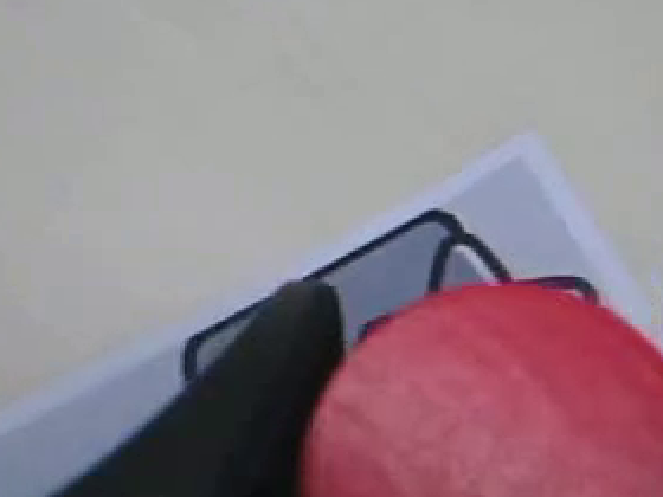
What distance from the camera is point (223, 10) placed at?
0.214 metres

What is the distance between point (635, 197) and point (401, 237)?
0.041 m

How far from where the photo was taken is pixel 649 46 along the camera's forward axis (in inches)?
8.06

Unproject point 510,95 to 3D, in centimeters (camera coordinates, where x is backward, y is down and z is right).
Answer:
(-20.4, -2.7, 3.2)

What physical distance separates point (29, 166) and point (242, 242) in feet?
0.130

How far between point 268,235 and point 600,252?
5.6 cm

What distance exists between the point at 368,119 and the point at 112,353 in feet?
0.186

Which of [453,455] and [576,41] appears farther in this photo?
[576,41]

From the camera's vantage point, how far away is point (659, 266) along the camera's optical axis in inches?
7.54

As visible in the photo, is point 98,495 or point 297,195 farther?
point 297,195

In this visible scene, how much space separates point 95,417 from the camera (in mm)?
192

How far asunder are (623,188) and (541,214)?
1.5 cm

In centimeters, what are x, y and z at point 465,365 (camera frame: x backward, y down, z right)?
(-10.0, 1.0, 1.1)

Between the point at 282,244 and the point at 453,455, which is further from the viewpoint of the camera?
the point at 282,244

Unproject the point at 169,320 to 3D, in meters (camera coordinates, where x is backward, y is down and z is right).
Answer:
(-0.196, 0.011, -0.026)

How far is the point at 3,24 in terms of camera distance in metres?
0.216

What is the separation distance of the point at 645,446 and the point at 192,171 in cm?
12.2

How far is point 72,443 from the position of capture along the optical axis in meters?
0.191

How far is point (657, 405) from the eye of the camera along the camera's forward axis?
98 millimetres

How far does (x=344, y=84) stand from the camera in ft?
0.679

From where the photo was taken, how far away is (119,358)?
195 millimetres
